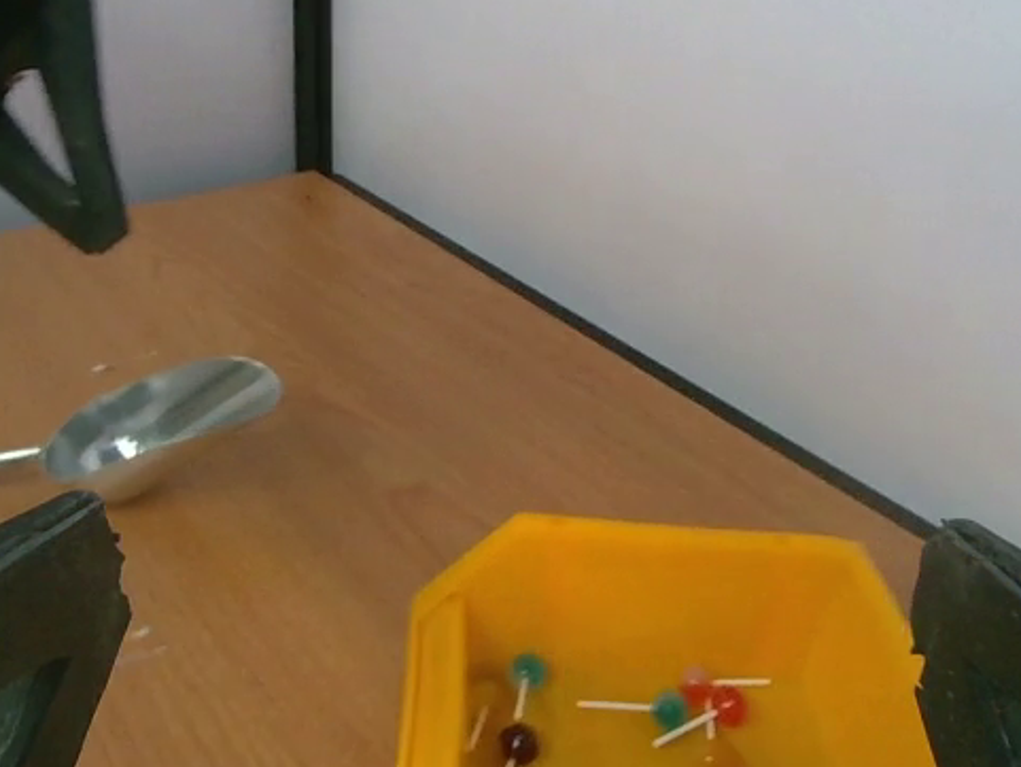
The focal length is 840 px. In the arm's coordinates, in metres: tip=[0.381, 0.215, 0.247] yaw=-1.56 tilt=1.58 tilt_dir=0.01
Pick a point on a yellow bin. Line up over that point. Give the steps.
Yellow bin: at (625, 604)
Spot straight below the gripper: below the picture
Gap right in the picture ≈ 0.062 m
Gap up in the picture ≈ 0.173 m
Picture right, in the arm's axes = (cos(yaw), sin(yaw)) = (cos(-1.56), sin(-1.56)) = (0.011, -1.000)
Picture up, in the arm's axes = (-sin(yaw), cos(yaw)) = (1.000, 0.011)
Move = gap right × picture right + gap up × picture up = 0.062 × (0.011, -1.000) + 0.173 × (1.000, 0.011) = (0.174, -0.060) m
Target = tip + move = (0.381, 0.215) + (0.174, -0.060) = (0.555, 0.155) m
Distance to move = √(0.174² + (-0.060)²) = 0.184 m
Already lined up (within 0.02 m)? 0.184 ≥ 0.02, so no
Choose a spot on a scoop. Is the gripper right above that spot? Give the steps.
Scoop: at (115, 449)
Spot straight below the gripper: below the picture
Gap right in the picture ≈ -0.178 m
Gap up in the picture ≈ 0.252 m
Picture right, in the arm's axes = (cos(yaw), sin(yaw)) = (cos(-1.56), sin(-1.56)) = (0.011, -1.000)
Picture up, in the arm's axes = (-sin(yaw), cos(yaw)) = (1.000, 0.011)
Move = gap right × picture right + gap up × picture up = -0.178 × (0.011, -1.000) + 0.252 × (1.000, 0.011) = (0.250, 0.181) m
Target = tip + move = (0.381, 0.215) + (0.250, 0.181) = (0.631, 0.396) m
Distance to move = √(0.250² + 0.181²) = 0.309 m
Lined up (within 0.02 m)? 0.309 ≥ 0.02, so no
